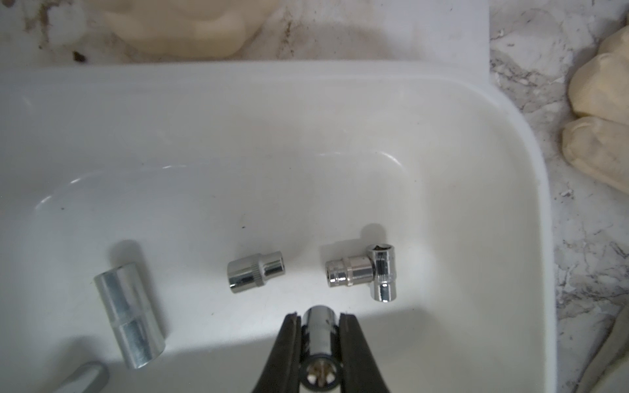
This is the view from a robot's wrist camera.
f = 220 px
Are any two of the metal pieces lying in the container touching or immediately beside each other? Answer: Yes, two of the small metal pieces lie directly against each other.
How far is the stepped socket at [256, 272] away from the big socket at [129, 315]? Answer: approx. 65 mm
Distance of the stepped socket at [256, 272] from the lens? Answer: approx. 119 mm
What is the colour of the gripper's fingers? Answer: The gripper's fingers are black.
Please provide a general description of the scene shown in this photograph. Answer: The photograph looks down into a smooth-sided container with rounded corners, in which several shiny metal cylindrical pieces lie. A dark gripper at the lower edge of the image holds another metal piece. The container rests on a marbled surface, with pale cream objects partly visible around it.
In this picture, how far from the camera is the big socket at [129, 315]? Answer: approx. 111 mm
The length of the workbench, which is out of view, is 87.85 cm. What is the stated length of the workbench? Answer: 87.85 cm
